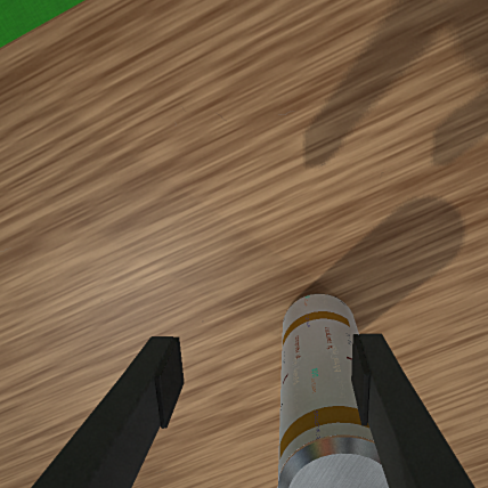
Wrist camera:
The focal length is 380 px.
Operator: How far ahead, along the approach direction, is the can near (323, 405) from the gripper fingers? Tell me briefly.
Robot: Around 1.2 centimetres to go.
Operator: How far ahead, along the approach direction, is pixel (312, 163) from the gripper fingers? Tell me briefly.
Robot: Around 12.5 centimetres to go.
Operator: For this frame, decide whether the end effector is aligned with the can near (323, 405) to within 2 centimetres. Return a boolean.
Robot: False
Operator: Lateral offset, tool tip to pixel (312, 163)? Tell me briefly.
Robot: I'd say 2.5 centimetres to the right.
